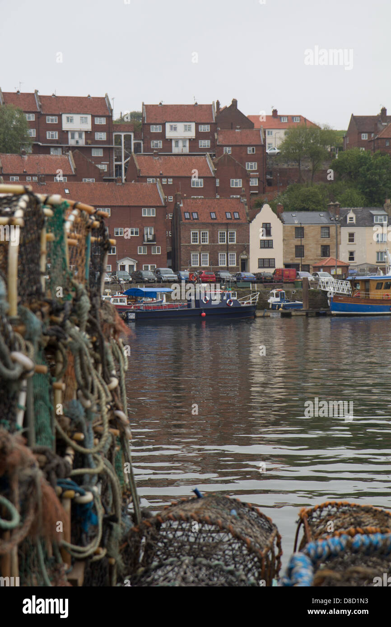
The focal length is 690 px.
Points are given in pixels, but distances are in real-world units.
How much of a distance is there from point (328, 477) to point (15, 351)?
6.87 meters

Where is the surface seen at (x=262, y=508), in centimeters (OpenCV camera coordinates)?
(81, 235, 835)

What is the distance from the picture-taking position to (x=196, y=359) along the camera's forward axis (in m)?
27.1

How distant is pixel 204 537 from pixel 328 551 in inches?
48.6

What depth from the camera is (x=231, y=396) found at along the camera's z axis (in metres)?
17.7

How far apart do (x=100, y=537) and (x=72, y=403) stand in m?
0.97

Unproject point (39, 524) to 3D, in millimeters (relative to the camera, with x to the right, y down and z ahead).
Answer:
(-893, 1211, 3967)

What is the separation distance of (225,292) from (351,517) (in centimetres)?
5117

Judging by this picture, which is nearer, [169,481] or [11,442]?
[11,442]

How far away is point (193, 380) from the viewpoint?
68.1ft

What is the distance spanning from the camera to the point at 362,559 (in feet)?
16.0

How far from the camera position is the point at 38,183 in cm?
7512

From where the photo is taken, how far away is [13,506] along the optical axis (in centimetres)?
376

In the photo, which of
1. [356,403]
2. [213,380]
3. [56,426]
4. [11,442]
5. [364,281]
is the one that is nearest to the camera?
[11,442]

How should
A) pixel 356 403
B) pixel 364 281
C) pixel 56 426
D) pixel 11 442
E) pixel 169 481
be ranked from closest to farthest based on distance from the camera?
pixel 11 442 → pixel 56 426 → pixel 169 481 → pixel 356 403 → pixel 364 281

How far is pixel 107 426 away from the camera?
5.12 metres

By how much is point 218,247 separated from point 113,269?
12.2 meters

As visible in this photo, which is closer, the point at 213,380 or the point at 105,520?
the point at 105,520

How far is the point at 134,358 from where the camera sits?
92.8ft

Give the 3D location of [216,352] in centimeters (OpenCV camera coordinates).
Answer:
(92, 168, 2983)

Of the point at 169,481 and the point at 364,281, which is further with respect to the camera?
the point at 364,281

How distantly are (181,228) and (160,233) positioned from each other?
235cm

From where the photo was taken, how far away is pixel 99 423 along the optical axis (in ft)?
17.3
